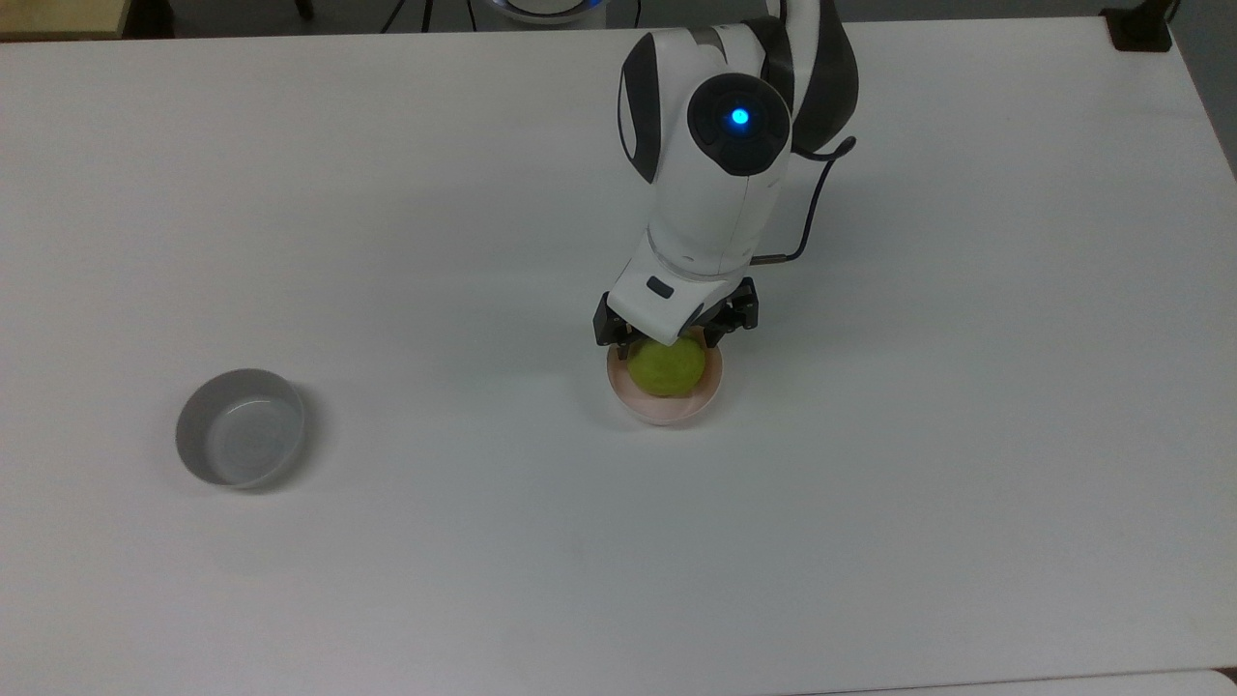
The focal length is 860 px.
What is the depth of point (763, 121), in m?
0.558
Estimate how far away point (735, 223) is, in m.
0.593
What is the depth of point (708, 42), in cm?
62.2
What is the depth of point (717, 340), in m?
0.853
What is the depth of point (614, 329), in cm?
78.7
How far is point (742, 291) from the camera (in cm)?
78.8
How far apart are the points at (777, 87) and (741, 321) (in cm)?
25.3
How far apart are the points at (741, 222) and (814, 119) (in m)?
0.115
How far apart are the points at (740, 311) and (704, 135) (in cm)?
27.6
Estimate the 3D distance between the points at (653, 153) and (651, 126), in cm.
1.9
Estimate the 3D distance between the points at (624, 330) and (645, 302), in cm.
15.9
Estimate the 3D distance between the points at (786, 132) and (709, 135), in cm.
5.2
